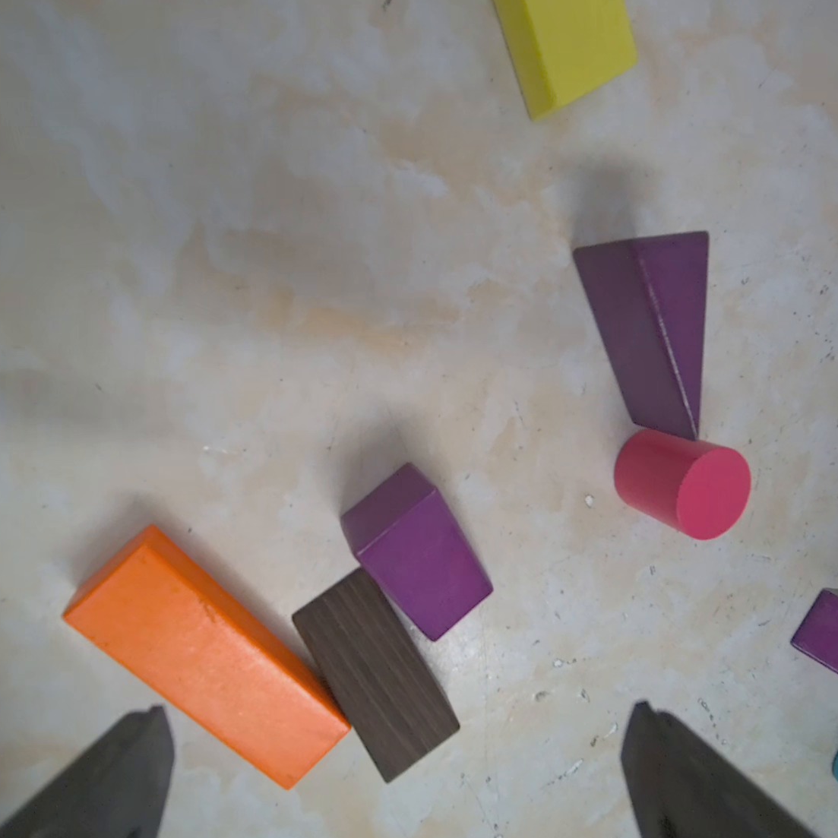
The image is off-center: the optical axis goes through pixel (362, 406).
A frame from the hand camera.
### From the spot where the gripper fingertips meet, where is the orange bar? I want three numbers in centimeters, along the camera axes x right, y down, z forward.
(-6.5, -0.7, 4.7)

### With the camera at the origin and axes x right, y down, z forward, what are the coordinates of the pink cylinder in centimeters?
(9.4, 1.2, 16.2)

